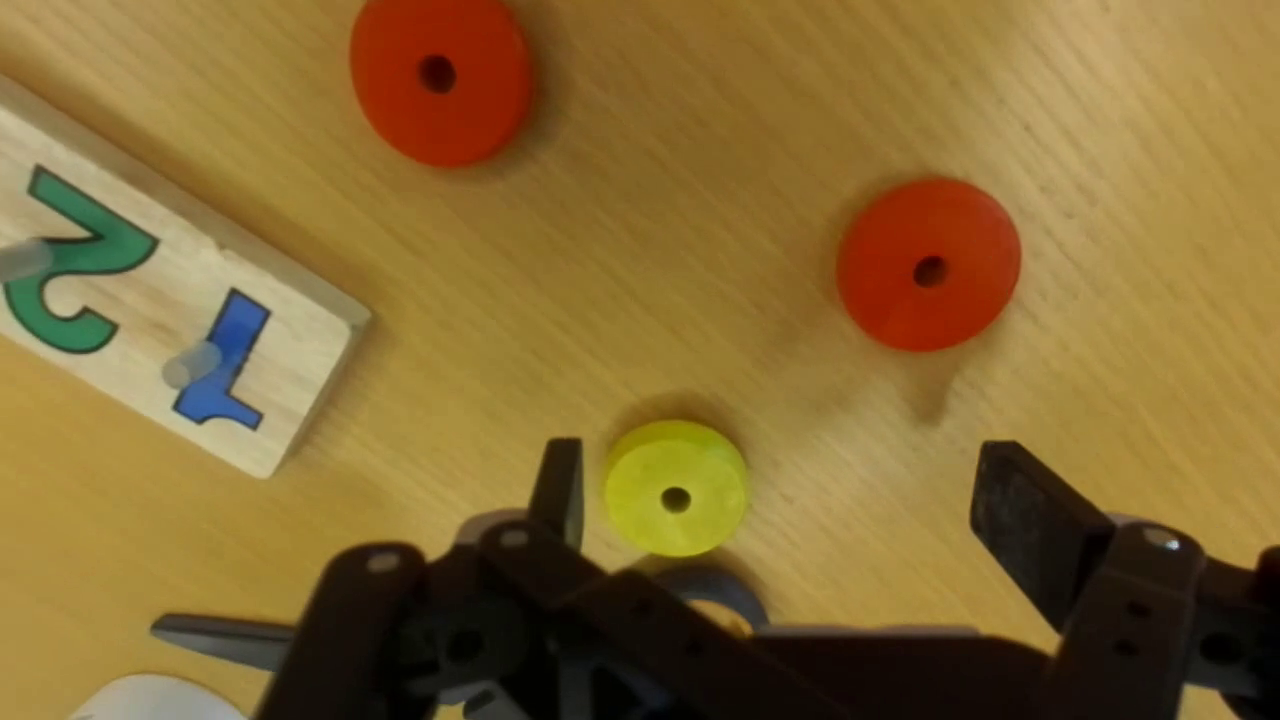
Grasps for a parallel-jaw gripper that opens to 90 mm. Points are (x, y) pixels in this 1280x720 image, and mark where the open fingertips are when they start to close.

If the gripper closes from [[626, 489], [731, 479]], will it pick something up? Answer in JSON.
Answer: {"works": false, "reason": "too_narrow"}

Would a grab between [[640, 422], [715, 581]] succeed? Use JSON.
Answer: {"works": false, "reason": "blocked"}

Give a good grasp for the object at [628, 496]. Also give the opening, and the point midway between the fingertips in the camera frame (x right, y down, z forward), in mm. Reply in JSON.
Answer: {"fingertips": [[561, 473], [788, 487]], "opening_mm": 58, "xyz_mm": [8, 30, 189]}

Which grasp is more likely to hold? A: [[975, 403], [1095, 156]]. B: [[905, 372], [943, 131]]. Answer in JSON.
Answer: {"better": "B", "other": "slips"}

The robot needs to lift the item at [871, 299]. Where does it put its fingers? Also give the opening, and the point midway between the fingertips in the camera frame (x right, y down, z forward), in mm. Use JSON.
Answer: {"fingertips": [[819, 351], [1035, 161]], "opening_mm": 59, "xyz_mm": [61, -23, 161]}

